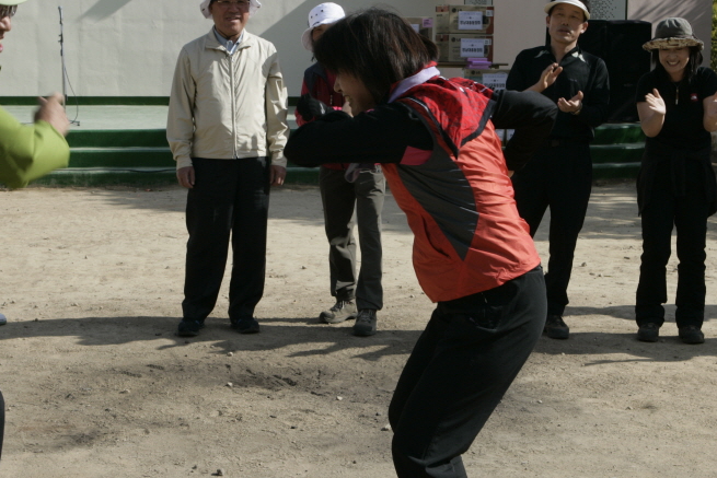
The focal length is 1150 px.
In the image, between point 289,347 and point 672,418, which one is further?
point 289,347

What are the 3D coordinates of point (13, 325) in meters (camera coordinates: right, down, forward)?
(-2.09, 0.52, 6.99)

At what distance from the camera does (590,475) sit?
15.1 ft

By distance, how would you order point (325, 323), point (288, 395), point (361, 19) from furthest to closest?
point (325, 323) > point (288, 395) > point (361, 19)

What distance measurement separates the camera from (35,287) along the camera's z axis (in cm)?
815

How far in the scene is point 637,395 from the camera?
576cm

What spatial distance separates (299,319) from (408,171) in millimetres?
4176

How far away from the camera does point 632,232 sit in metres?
11.0

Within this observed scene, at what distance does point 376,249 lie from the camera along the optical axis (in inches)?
276

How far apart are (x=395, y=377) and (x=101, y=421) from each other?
5.18 ft

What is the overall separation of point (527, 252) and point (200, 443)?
217 cm

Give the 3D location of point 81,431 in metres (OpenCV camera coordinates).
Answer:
(-1.22, 0.85, 5.09)

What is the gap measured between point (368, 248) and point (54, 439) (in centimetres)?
260

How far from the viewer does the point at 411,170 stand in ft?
10.5

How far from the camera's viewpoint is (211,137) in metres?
6.73

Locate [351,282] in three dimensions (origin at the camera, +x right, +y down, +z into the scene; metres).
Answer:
(-0.04, 0.28, 7.24)

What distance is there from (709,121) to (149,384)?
3.43m

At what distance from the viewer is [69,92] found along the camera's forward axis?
20.3m

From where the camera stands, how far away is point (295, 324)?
7.17m

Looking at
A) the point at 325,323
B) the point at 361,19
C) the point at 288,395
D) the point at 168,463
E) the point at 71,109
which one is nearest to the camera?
the point at 361,19

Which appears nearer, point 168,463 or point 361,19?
point 361,19

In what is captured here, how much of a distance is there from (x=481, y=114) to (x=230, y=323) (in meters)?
4.03

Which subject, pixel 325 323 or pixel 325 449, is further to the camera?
pixel 325 323
